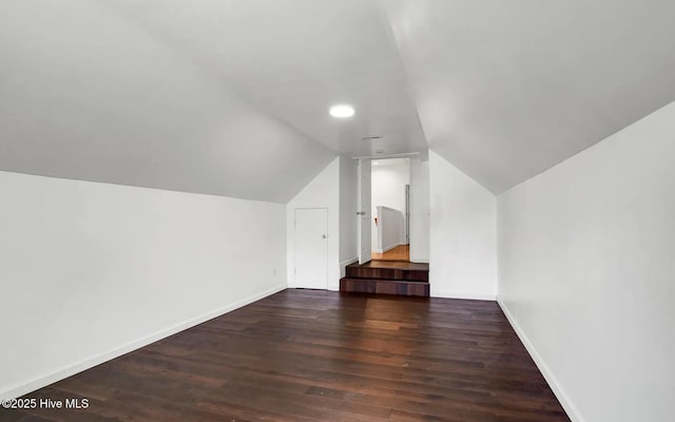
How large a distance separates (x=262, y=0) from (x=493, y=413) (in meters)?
2.66

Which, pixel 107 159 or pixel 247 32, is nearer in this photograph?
pixel 247 32

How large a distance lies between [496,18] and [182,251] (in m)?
3.53

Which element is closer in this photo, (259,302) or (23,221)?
(23,221)

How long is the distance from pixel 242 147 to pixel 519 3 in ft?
10.1

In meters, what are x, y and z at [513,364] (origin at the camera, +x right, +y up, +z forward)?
(1.42, -1.24, 2.71)

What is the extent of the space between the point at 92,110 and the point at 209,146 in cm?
112

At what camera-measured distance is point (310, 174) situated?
5559 millimetres

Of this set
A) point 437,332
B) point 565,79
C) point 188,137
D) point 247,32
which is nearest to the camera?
point 565,79

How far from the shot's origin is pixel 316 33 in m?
1.97

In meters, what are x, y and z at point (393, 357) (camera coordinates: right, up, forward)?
(0.48, -1.25, 2.88)

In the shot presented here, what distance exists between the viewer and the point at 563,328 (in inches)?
81.2

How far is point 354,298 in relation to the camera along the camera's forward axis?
16.7 feet

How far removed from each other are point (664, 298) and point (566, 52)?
2.84 feet

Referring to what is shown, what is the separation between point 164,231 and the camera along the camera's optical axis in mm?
3438

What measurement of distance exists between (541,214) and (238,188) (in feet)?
11.1

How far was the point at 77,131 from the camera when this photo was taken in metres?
2.28

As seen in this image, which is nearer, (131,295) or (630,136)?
(630,136)

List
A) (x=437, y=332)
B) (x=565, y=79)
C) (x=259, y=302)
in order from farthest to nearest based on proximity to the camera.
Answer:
1. (x=259, y=302)
2. (x=437, y=332)
3. (x=565, y=79)

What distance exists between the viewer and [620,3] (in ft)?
2.62

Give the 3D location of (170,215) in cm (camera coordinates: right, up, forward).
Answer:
(-175, -5, 351)

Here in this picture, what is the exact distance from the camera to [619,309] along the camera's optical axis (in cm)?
139

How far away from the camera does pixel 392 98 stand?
300 centimetres
